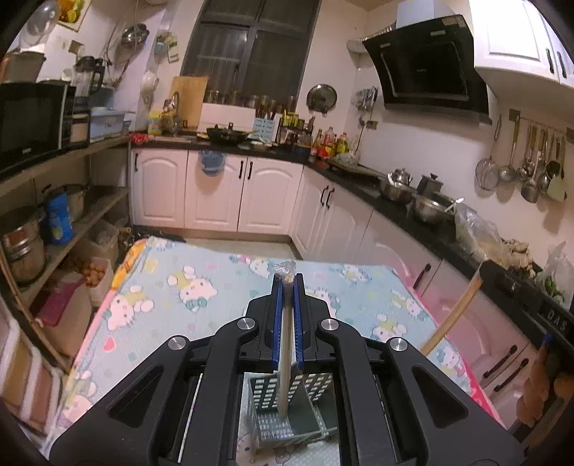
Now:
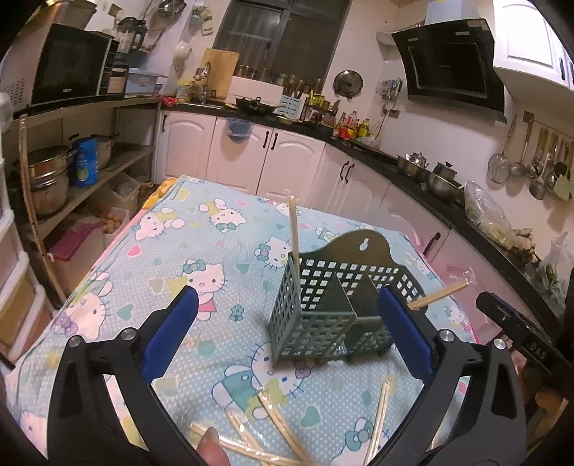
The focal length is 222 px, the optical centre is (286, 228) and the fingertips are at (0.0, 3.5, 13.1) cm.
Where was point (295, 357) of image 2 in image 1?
[274, 446]
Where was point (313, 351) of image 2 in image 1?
[289, 444]
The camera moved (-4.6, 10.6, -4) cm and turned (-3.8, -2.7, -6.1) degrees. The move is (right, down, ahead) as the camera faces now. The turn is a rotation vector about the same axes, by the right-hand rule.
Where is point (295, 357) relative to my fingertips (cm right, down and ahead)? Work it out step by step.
Match in image 1: (274, 446)
Lens distortion: too large to triangulate
Depth ≈ 23.1 cm
Right of the camera ≈ 1.0 cm
Down from the camera ≈ 15.4 cm
Offset = (right, down, depth) - fingertips = (1.0, 15.4, 23.1) - (0.0, 3.5, 13.1) = (1.0, 11.9, 10.0) cm
Would the fingertips close on that exact spot? no
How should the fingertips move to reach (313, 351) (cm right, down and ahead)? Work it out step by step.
Match in image 1: (289, 444)
Lens distortion: too large to triangulate
Depth ≈ 22.6 cm
Right of the camera ≈ 3.1 cm
Down from the camera ≈ 14.1 cm
Offset = (right, down, depth) - fingertips = (3.1, 14.1, 22.6) - (0.0, 3.5, 13.1) = (3.1, 10.6, 9.5) cm
Would the fingertips close on that exact spot? no
